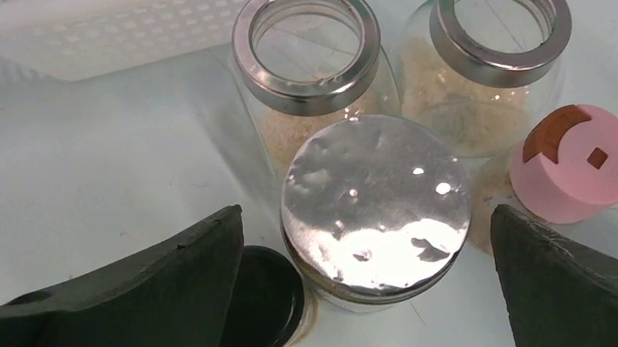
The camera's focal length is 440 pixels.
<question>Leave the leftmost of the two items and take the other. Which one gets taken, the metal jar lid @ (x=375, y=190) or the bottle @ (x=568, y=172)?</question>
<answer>The bottle</answer>
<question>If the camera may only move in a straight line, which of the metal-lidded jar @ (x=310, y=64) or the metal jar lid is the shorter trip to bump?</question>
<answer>The metal jar lid</answer>
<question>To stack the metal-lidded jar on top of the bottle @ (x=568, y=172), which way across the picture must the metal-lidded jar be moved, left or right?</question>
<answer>Right</answer>
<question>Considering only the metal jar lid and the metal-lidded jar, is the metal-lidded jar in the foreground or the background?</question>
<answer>The background</answer>
